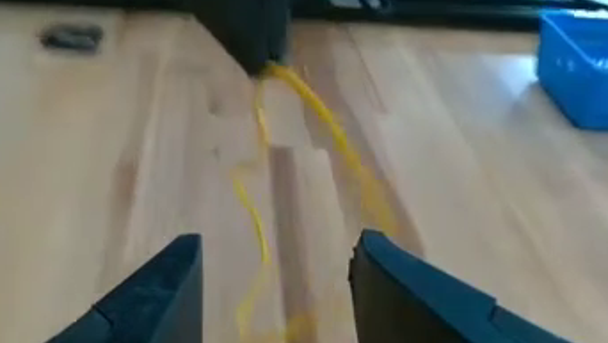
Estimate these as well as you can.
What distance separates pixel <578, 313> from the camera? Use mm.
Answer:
335 millimetres.
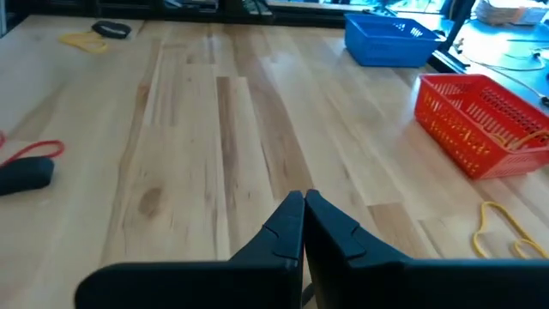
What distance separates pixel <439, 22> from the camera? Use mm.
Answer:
3382 millimetres.
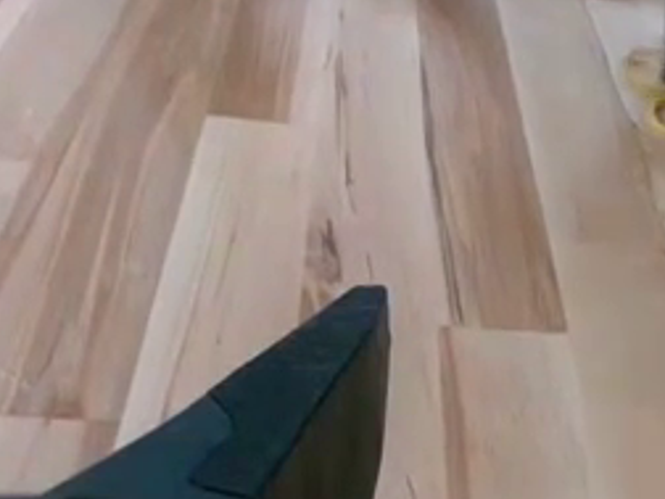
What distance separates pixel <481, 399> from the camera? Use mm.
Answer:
256 millimetres.
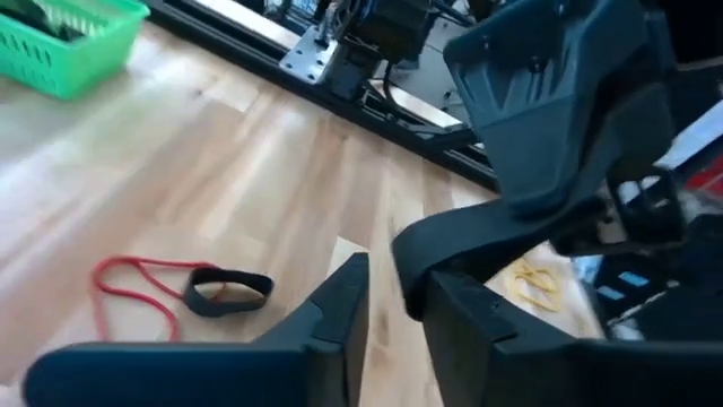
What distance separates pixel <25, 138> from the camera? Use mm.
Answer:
254 millimetres.
